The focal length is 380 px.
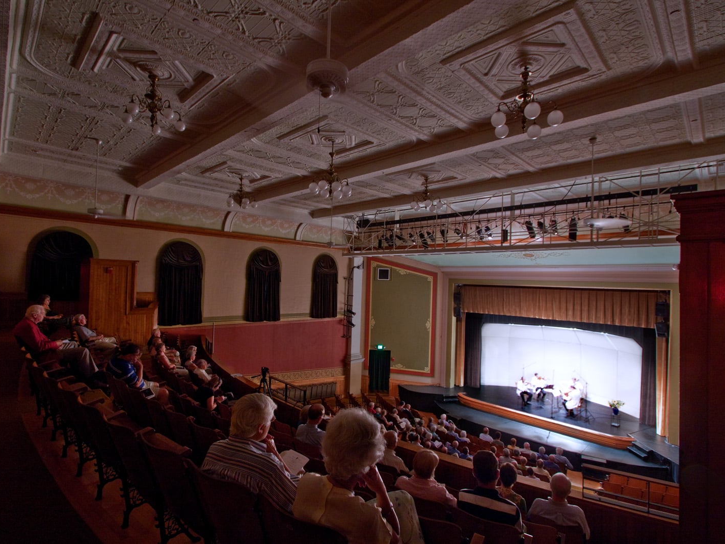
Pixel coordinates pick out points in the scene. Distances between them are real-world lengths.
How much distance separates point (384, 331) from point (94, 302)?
9.22 meters

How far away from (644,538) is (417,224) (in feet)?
27.3

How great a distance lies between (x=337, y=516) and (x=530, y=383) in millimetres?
12749

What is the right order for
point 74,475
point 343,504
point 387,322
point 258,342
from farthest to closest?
point 387,322 → point 258,342 → point 74,475 → point 343,504

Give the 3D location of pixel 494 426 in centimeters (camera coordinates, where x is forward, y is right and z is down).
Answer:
(1043, 364, 426)

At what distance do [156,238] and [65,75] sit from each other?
5.15 m

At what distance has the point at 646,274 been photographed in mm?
9530

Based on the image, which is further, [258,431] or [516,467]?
[516,467]

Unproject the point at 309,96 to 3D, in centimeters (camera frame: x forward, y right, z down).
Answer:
(369, -52, -170)

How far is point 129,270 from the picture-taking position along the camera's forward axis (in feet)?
24.2

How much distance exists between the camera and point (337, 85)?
2.34 meters

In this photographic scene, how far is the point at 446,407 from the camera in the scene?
1190 cm

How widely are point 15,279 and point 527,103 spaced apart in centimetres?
869

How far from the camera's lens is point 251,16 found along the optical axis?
2891mm

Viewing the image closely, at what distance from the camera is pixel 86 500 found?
2.51 meters

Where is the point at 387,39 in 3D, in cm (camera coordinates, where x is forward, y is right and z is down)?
(285, 19, -175)

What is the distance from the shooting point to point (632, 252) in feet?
27.9

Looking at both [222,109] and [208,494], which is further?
[222,109]

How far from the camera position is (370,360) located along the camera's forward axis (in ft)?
44.0

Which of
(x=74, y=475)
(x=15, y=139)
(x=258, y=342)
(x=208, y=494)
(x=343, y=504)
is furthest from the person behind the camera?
(x=258, y=342)

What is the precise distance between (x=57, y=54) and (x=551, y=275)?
11553mm

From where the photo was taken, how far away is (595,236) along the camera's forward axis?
343 inches

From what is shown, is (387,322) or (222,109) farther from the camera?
(387,322)
